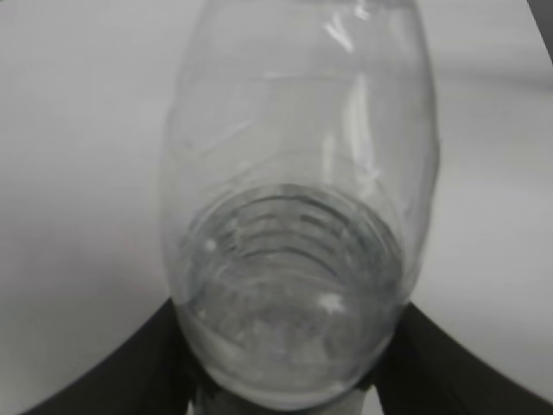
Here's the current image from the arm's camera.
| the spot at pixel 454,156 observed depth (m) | 0.272 |
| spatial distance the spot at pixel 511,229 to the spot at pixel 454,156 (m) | 0.061 |
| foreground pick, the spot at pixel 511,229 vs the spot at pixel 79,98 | spot at pixel 511,229 |
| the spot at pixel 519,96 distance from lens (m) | 0.335 |
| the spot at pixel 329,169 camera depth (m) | 0.255 |
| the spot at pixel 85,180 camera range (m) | 0.220 |
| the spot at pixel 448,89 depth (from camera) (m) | 0.326 |
